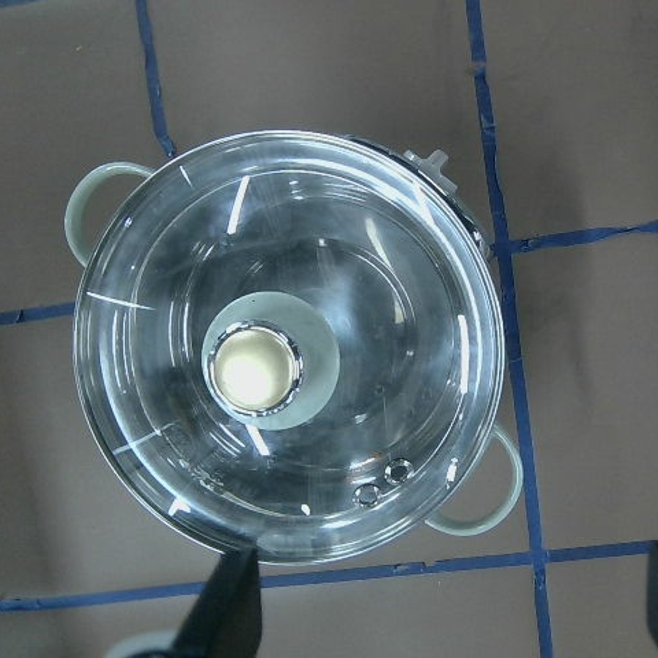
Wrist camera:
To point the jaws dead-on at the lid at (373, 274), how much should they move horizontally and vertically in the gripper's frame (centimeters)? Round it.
The gripper should go 3 centimeters left and 7 centimeters up.

